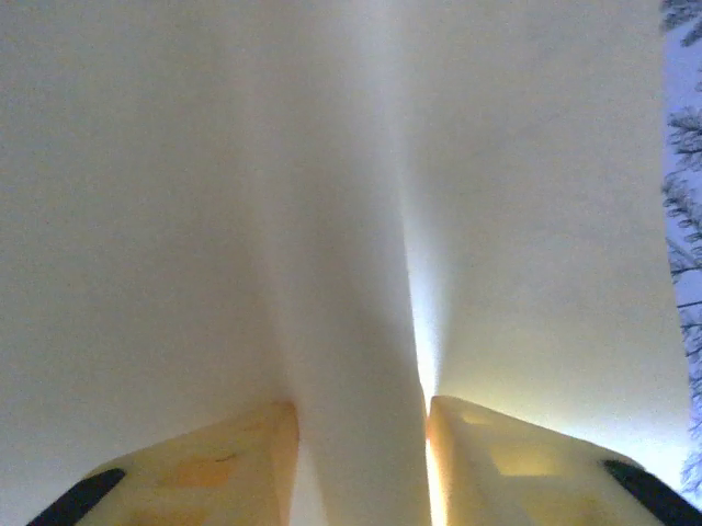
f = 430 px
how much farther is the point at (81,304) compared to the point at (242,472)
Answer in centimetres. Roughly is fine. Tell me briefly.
The point at (81,304) is 2 centimetres farther back.

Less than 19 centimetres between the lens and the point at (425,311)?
Yes

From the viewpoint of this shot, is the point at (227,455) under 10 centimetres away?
Yes

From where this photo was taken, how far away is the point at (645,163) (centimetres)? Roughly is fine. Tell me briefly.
Approximately 8 centimetres.

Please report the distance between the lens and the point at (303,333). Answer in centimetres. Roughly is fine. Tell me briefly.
Depth: 9 centimetres.

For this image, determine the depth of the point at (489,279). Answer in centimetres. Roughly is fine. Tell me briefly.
About 9 centimetres from the camera.

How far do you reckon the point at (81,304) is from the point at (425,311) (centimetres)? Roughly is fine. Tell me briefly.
Roughly 7 centimetres in a straight line.

